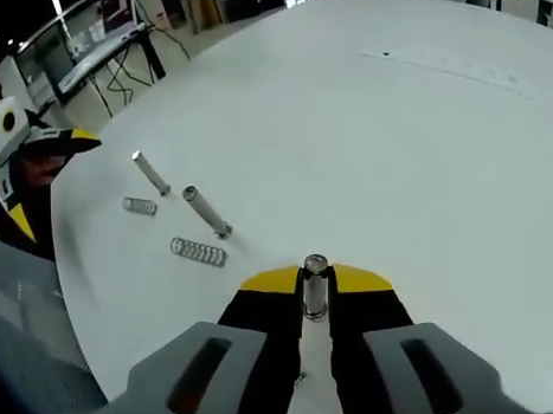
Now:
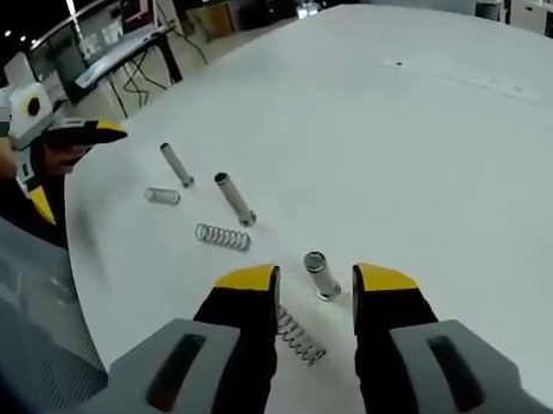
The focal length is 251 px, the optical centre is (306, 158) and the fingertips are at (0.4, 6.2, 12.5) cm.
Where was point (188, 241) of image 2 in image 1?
[166, 255]
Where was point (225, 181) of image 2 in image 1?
[194, 195]
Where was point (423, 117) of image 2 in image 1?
[415, 113]
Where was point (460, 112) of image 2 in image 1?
[453, 107]
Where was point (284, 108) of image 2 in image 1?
[268, 106]
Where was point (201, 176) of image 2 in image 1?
[178, 184]
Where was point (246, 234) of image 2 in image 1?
[222, 249]
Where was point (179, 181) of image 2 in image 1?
[156, 190]
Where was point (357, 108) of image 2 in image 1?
[344, 104]
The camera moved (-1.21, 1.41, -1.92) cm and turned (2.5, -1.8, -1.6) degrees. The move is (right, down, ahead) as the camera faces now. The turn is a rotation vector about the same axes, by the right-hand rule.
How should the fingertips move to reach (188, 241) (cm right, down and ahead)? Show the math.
In image 1: (166, 255)
Lens distortion: too large to triangulate
Depth ≈ 20.8 cm
Right of the camera ≈ -11.1 cm
Down from the camera ≈ 7.9 cm
Offset = (right, down, depth) - fingertips = (-11.1, 7.9, 20.8) - (0.4, 6.2, 12.5) = (-11.5, 1.7, 8.3) cm
If I closed now, would that point be between the fingertips? no
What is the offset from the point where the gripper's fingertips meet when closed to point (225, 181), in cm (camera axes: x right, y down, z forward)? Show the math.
In image 1: (194, 195)
Lens distortion: too large to triangulate
Depth ≈ 18.2 cm
Right of the camera ≈ -6.1 cm
Down from the camera ≈ 1.8 cm
Offset = (right, down, depth) - fingertips = (-6.1, 1.8, 18.2) - (0.4, 6.2, 12.5) = (-6.5, -4.4, 5.7) cm
If I closed now, would that point be between the fingertips? no
